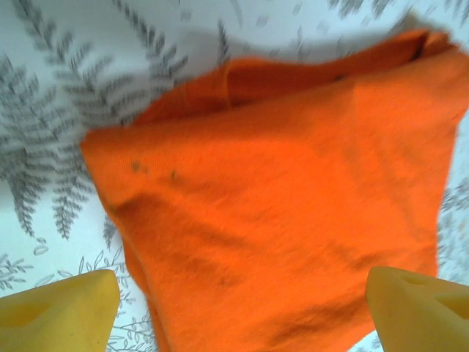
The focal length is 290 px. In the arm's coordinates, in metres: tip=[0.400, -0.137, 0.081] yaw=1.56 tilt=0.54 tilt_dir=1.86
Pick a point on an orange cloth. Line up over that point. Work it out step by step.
Orange cloth: at (256, 208)
Where the gripper would land: (198, 233)
Offset right in the picture ≈ 0.030 m
Offset up in the picture ≈ 0.005 m
Picture right, in the arm's axes = (cos(yaw), sin(yaw)) = (cos(1.56), sin(1.56)) = (0.011, 1.000)
Picture up, in the arm's axes = (-sin(yaw), cos(yaw)) = (-1.000, 0.011)
Move = offset right × picture right + offset up × picture up = 0.030 × (0.011, 1.000) + 0.005 × (-1.000, 0.011) = (-0.005, 0.030) m
Goal = tip + move = (0.400, -0.137) + (-0.005, 0.030) = (0.395, -0.107) m
Length of the move = √((-0.005)² + 0.030²) = 0.030 m
Already lined up (within 0.02 m)? 0.030 ≥ 0.02, so no
